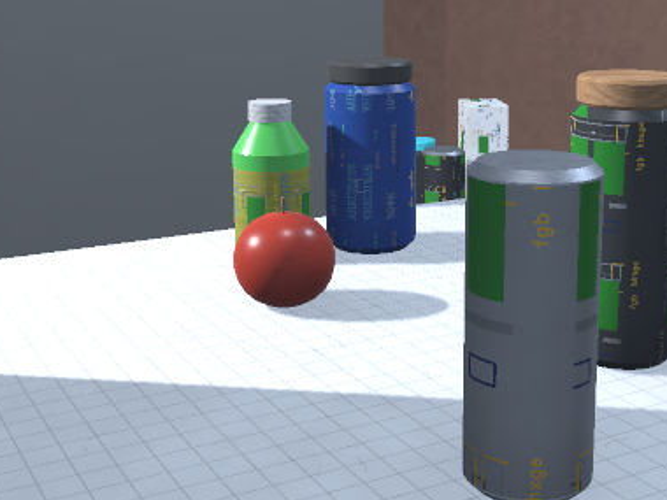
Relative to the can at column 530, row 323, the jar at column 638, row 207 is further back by 13.0cm.
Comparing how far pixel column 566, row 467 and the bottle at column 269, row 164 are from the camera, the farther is the bottle at column 269, row 164.
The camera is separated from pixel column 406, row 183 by 78.2cm.
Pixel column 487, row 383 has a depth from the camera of 42.2cm.
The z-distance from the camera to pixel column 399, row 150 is 77.1cm.
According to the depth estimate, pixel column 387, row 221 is 78.0cm from the camera.
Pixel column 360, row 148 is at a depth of 76.5cm.
